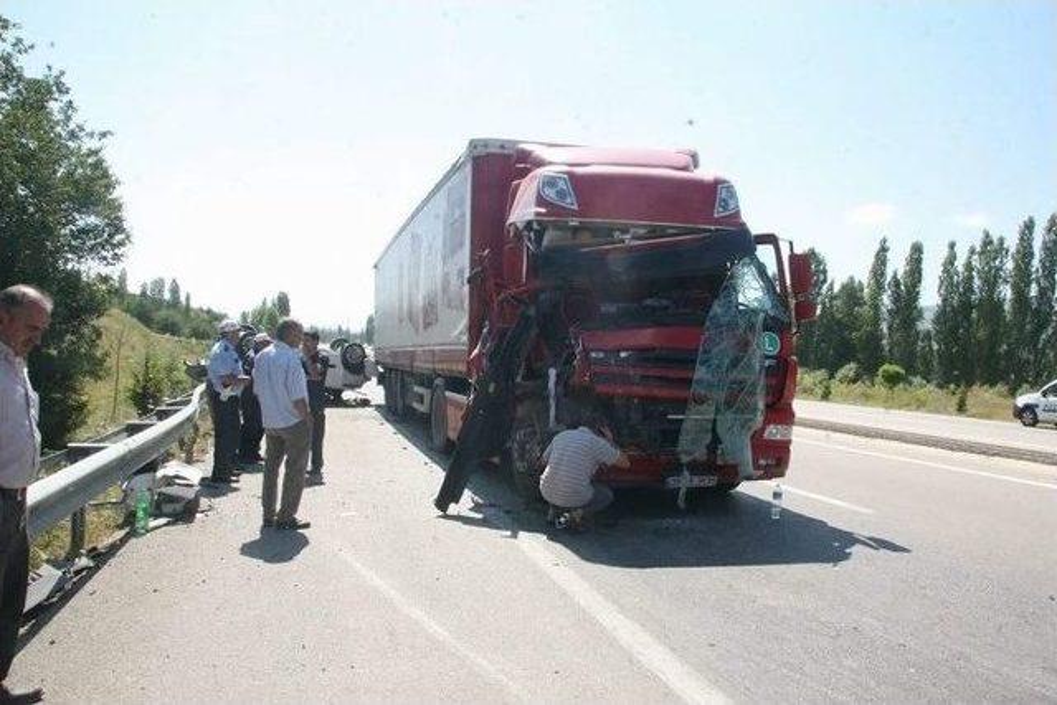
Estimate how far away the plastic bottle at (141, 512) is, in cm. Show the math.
Edges: (143, 490), (141, 535)
Actual size: about 35.8 cm
Size in pixels = sqrt((143 - 141)^2 + (535 - 490)^2) = 45 px
Focal length: about 930 px
Distance = focal length * actual size / size in pixels = 930 * 35.8 / 45 = 739.9 cm
